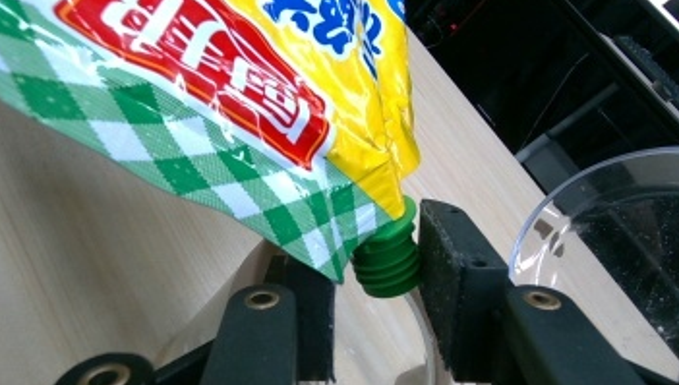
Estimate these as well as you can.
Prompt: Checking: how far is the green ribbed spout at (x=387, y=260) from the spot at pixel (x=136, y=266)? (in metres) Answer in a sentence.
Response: Going straight from the green ribbed spout at (x=387, y=260) to the spot at pixel (x=136, y=266) covers 0.139 metres.

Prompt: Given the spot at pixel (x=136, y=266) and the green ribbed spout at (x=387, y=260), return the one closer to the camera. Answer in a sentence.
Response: Looking at the spot at pixel (x=136, y=266) and the green ribbed spout at (x=387, y=260), what sits nearer the lens is the green ribbed spout at (x=387, y=260).

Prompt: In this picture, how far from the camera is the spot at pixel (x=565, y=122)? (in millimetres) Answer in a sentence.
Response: Relative to the camera, the spot at pixel (x=565, y=122) sits at a depth of 1553 millimetres.

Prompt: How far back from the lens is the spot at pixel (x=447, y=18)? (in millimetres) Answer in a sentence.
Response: The camera sees the spot at pixel (x=447, y=18) at a depth of 2028 millimetres.

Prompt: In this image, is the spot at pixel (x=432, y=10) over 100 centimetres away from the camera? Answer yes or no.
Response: Yes.

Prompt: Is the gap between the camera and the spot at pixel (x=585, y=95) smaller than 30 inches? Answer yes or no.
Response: No.

